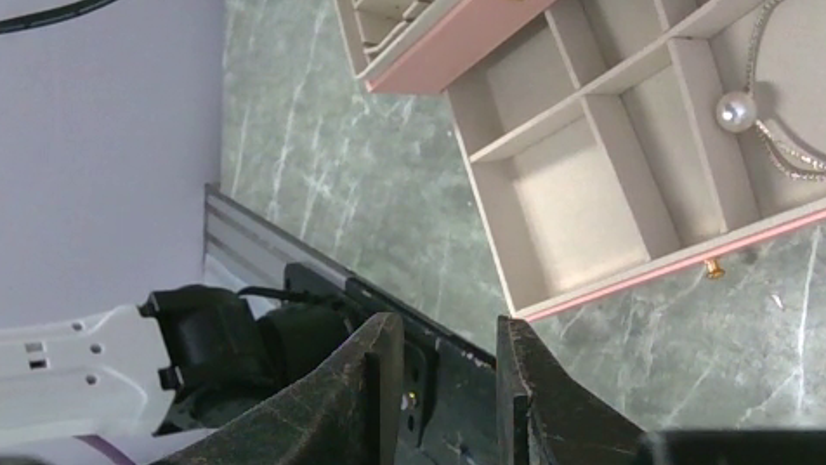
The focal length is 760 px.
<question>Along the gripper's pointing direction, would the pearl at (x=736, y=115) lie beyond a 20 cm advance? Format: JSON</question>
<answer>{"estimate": false}</answer>
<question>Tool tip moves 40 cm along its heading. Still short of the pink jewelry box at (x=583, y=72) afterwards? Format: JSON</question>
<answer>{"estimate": false}</answer>
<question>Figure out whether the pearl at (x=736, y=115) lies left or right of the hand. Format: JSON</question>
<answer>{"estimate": "right"}</answer>
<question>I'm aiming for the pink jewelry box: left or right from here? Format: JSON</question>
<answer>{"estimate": "right"}</answer>
